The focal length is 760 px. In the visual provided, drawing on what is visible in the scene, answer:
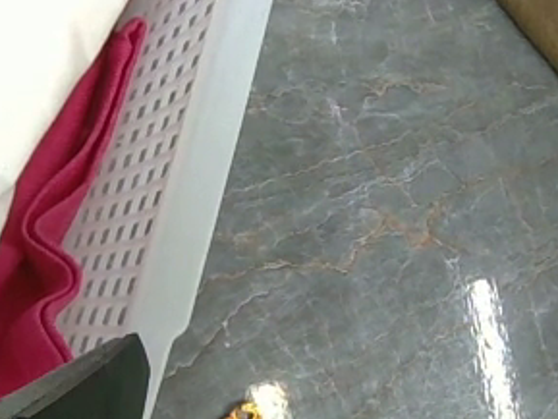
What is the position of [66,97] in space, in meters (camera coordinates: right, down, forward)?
(-0.079, -0.042, 0.299)

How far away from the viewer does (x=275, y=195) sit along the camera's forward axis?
373 mm

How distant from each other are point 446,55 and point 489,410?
198 millimetres

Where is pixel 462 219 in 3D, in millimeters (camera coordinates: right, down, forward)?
(100, 5, 405)

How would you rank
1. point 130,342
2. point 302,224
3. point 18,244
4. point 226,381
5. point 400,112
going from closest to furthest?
point 130,342
point 18,244
point 226,381
point 302,224
point 400,112

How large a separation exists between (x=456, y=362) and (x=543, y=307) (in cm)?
6.6

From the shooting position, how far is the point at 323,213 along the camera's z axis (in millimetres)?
379

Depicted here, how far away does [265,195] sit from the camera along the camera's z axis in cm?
37.1

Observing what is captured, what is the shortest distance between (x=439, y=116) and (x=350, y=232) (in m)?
0.086

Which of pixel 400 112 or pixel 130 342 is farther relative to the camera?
pixel 400 112

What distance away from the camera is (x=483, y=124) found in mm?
421

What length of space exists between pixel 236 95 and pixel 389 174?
151 mm

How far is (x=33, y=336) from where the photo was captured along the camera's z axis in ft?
0.880

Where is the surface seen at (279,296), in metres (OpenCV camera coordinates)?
(0.001, 0.042, 0.364)

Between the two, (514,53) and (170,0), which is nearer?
(170,0)

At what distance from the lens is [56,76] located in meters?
0.289

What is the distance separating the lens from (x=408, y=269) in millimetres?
389

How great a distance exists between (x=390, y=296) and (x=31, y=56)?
202 mm

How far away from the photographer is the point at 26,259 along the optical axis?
30.6cm

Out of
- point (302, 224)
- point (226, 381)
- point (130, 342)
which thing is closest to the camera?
point (130, 342)

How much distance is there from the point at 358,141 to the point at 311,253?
0.065 meters

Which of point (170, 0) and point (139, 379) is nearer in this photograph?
point (139, 379)

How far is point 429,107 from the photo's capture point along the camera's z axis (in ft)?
1.347
